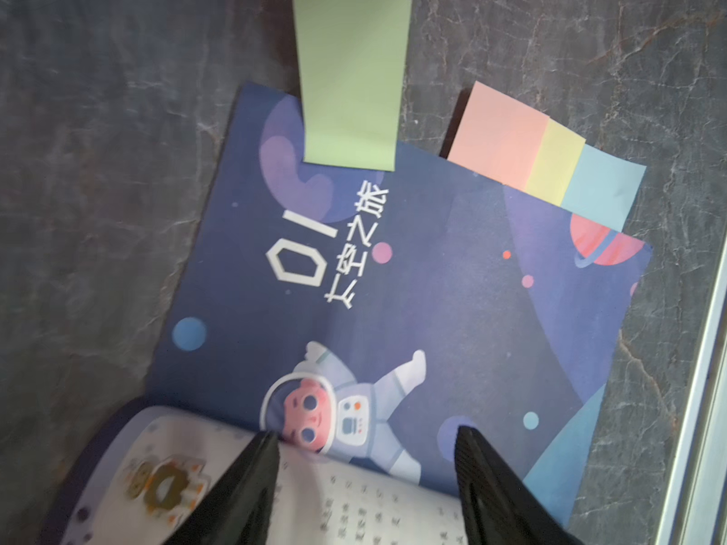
Pixel (x=218, y=155) or the green sticky note at (x=352, y=85): which one is farther away from the camera?
Answer:
Pixel (x=218, y=155)
Give me the depth of pixel (x=254, y=22). [cm]
Answer:
18 centimetres
What depth does the camera see pixel (x=585, y=411) at in cm?
Answer:
19 centimetres
